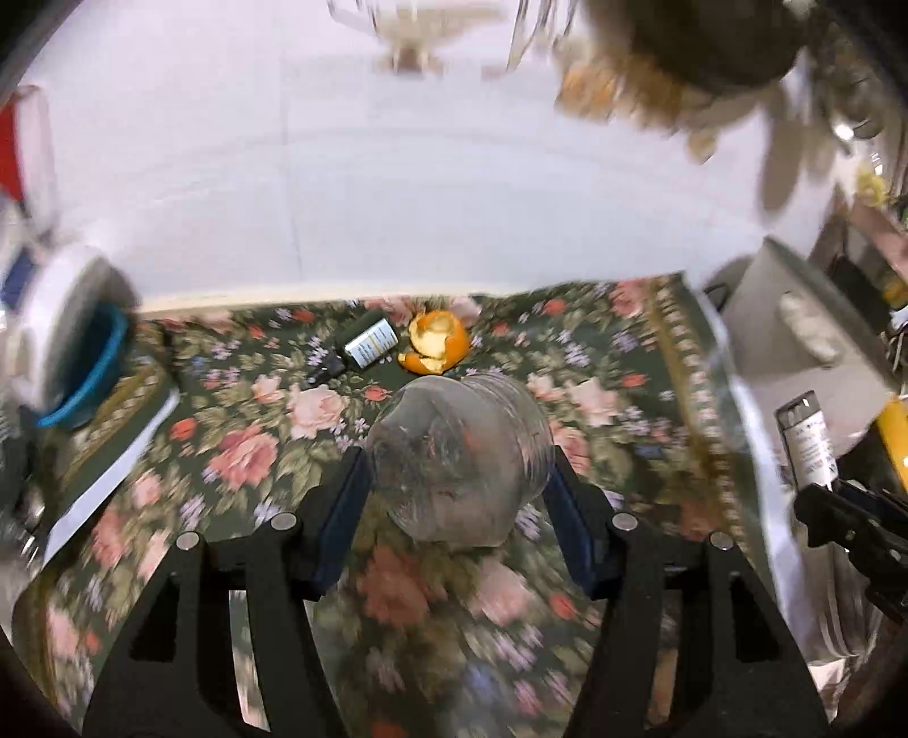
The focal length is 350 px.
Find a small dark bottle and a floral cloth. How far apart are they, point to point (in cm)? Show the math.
Small dark bottle: at (370, 336), depth ≈ 29.7 cm
Floral cloth: at (433, 639), depth ≈ 17.7 cm
Difference across the image ≈ 21.2 cm
Depth difference = 29.7 − 17.7 = 12.0 cm
Distance = √(difference across the image² + depth difference²) = √(21.2² + 12.0²) = 24.4 cm
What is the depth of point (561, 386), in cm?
33.6
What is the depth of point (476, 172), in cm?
26.3
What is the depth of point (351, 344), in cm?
29.3
